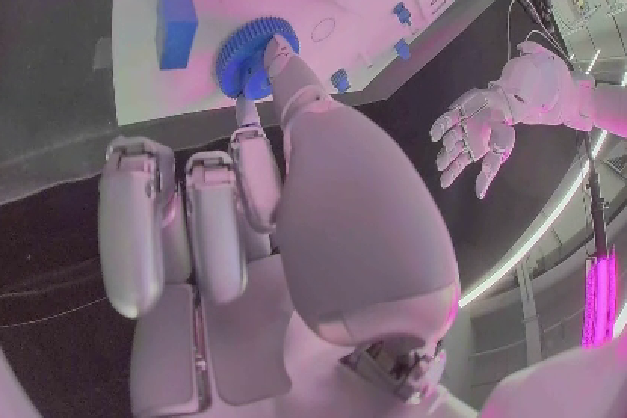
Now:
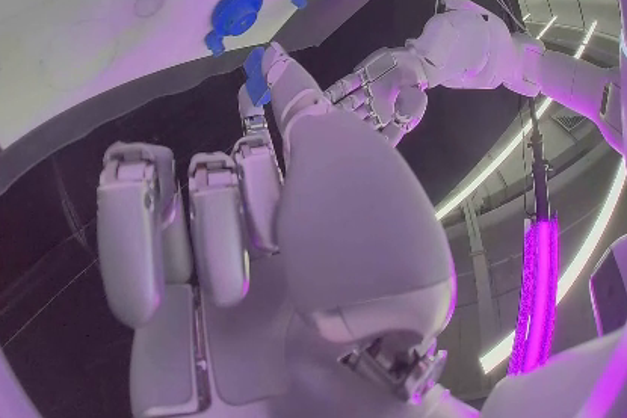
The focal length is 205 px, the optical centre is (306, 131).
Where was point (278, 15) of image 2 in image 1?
[379, 67]
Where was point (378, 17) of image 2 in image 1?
[443, 73]
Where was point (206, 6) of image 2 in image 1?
[349, 46]
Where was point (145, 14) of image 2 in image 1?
[317, 37]
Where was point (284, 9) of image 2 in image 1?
[385, 61]
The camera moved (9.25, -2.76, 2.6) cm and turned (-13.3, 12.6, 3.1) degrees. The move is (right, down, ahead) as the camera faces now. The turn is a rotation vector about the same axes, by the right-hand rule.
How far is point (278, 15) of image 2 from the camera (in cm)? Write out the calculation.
Match in image 1: (379, 67)
Lens distortion: too large to triangulate
Depth ~ 30.8 cm
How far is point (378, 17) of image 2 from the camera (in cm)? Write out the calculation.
Match in image 1: (443, 73)
Lens distortion: too large to triangulate
Depth ~ 67.2 cm
